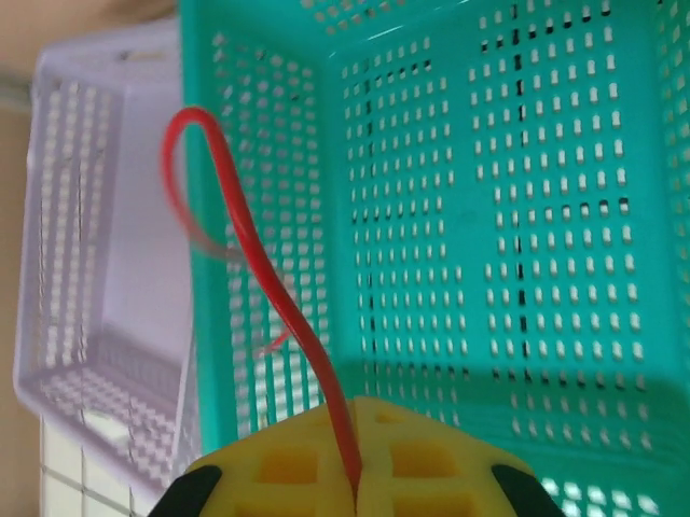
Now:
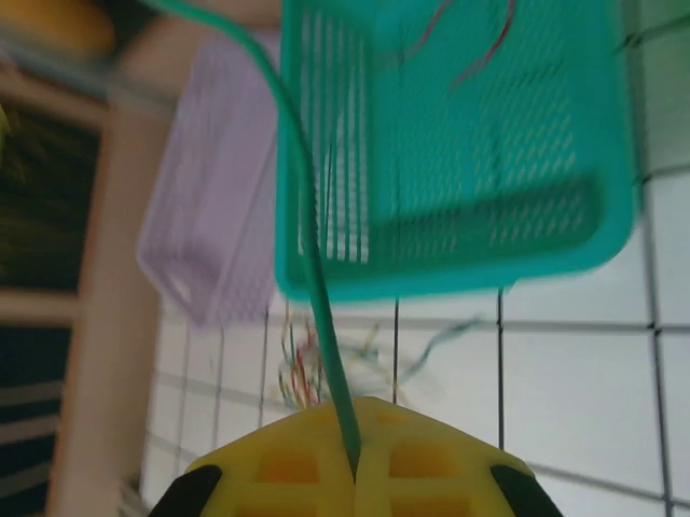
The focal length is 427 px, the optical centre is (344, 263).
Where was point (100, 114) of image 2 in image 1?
out of view
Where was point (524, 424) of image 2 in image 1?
out of view
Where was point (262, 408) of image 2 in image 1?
out of view
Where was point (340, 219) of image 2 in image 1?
[294, 376]
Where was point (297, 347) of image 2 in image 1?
hidden
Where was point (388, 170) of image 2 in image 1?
[356, 288]
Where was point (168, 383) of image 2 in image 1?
[67, 482]
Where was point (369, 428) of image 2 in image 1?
on the gripper
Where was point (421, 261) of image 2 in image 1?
hidden
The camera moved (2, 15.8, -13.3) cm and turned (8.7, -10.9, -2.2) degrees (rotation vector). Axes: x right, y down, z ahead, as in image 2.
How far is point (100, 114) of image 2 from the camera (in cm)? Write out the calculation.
Match in image 1: out of view, so can't triangulate
Depth ≈ 77.1 cm
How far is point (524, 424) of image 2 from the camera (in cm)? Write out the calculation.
Match in image 1: out of view, so can't triangulate
Depth ≈ 30.9 cm
